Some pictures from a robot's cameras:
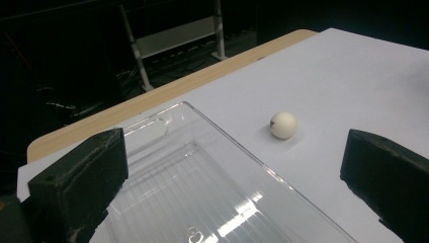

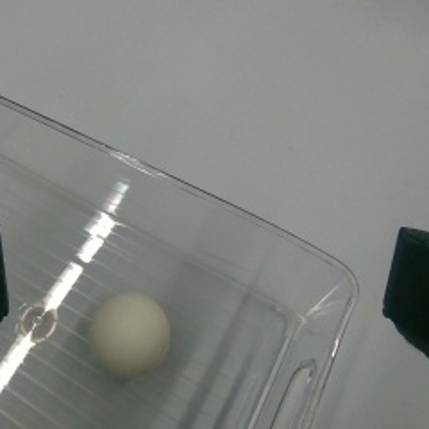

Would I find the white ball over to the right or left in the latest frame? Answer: left
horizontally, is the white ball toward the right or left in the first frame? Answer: right
